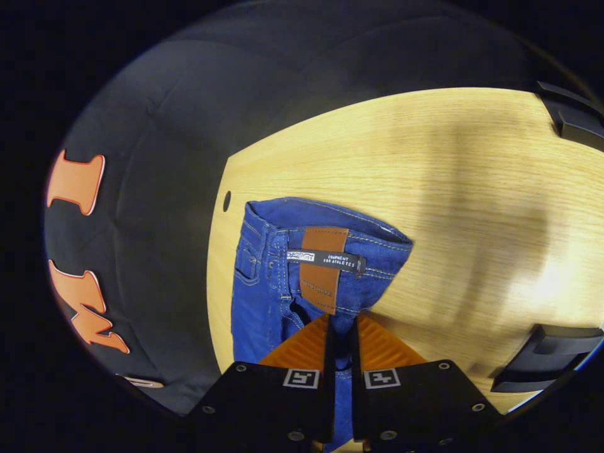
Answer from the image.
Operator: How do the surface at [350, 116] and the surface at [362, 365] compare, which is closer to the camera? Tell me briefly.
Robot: The surface at [362, 365], by the look of it.
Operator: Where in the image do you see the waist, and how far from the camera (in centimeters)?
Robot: [324, 251], 13 cm
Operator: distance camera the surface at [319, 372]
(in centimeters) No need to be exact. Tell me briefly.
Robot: I'd say 6 cm.
